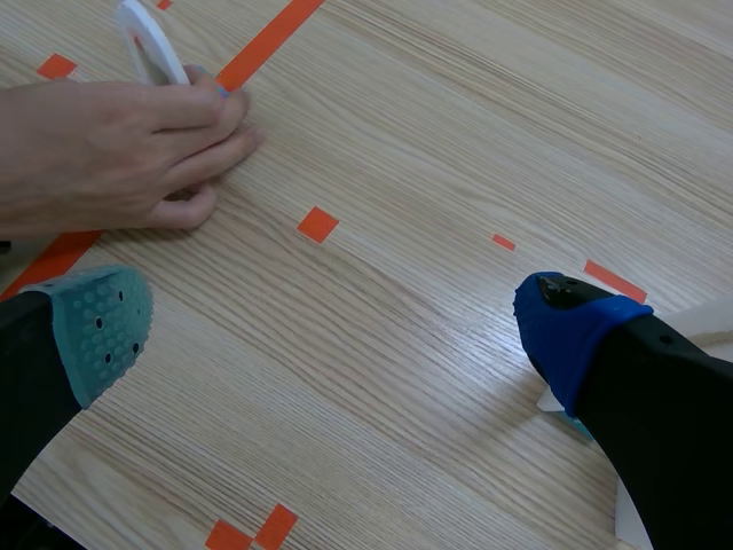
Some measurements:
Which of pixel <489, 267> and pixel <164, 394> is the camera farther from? pixel <489, 267>
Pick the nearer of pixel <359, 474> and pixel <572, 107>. pixel <359, 474>
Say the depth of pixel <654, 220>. roughly 31.8 centimetres
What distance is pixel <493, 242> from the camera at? roughly 29.8 centimetres
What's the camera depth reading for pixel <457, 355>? roughly 27.0 centimetres
